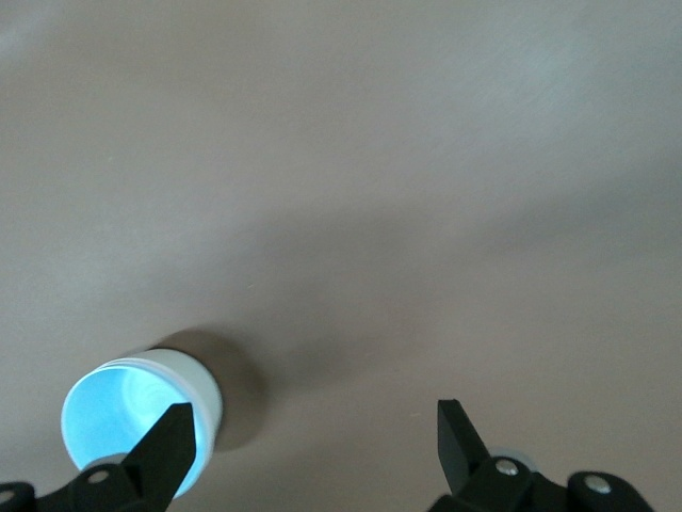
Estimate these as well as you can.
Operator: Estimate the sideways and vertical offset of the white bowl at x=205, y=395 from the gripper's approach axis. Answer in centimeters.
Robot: left: 9.7, then down: 6.7
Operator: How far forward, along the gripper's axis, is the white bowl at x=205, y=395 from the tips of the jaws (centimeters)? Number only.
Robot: 15.4
